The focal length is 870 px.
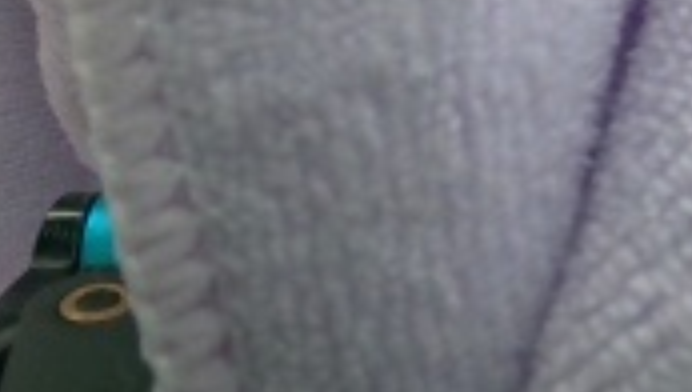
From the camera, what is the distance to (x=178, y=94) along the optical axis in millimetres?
56

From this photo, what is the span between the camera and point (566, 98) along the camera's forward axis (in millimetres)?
58

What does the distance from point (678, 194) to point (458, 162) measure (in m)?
0.015

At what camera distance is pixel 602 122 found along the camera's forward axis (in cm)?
6.0

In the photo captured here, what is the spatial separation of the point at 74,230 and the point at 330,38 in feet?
0.148

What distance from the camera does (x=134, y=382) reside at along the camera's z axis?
0.217 feet

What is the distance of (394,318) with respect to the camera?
2.31 inches

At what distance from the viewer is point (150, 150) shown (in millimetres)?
57

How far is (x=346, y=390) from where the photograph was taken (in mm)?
60

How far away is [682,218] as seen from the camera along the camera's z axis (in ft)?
0.185

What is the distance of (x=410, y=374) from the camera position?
0.060 meters

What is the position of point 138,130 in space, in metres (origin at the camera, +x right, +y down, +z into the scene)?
(-0.013, -0.004, 0.056)

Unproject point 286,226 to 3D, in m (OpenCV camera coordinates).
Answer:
(-0.004, 0.002, 0.057)

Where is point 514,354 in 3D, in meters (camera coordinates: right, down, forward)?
(0.012, 0.011, 0.060)
